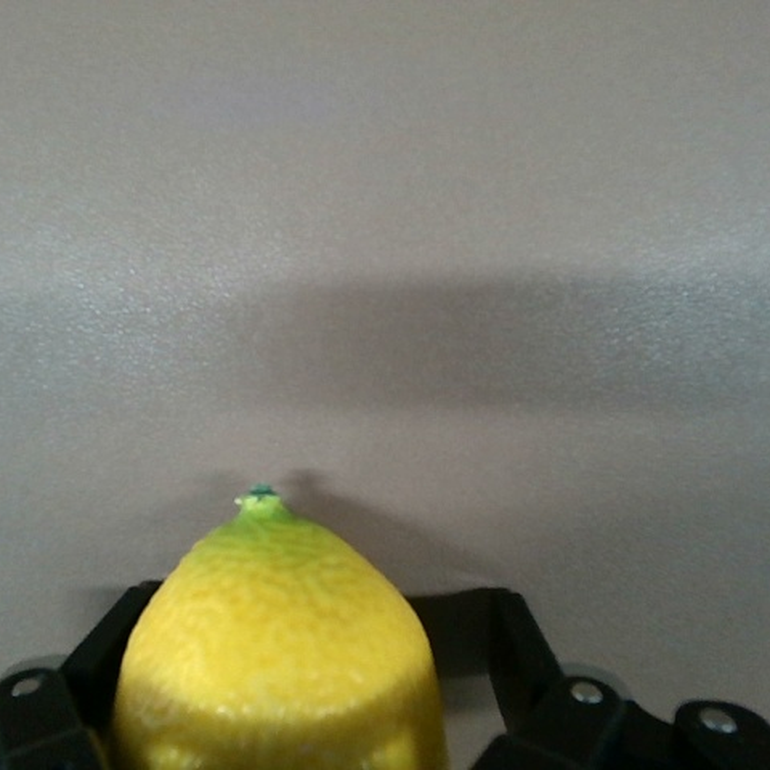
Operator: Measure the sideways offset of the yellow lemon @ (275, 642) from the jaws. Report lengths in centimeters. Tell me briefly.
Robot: Should be 0.4 centimeters to the left.
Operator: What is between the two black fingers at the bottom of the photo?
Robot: A yellow lemon with a green tip is between the black fingers.
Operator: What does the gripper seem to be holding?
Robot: A lemon
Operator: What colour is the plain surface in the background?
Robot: The surface is a brownish grey.
